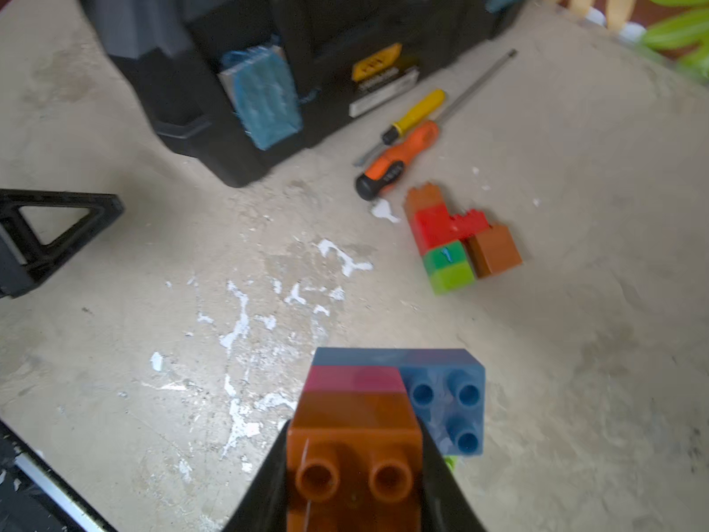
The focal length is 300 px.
If they were matching objects, which would take up fewer pixels in this wrist-camera shot, the long blue brick at (443, 375) or the orange lego brick at (493, 253)?
=> The orange lego brick.
If the pink brick at (328, 377) and the long blue brick at (443, 375) swapped places, would the pink brick at (328, 377) end up farther right in the picture?
=> Yes.
In the picture, is moving to the orange lego brick at (493, 253) from the centre a move away from or towards the right edge?
=> Towards.
A bar sliding in from the left side of the image would reach which one last, the pink brick at (328, 377) or the long blue brick at (443, 375)?
=> The long blue brick.
Advising a photographer using on-camera flash on two matching objects: which risks being underexposed, the orange lego brick at (493, 253) or the pink brick at (328, 377)?
=> The orange lego brick.
If this photo were rotated 180 degrees, would the orange lego brick at (493, 253) end up right of centre?
=> No.
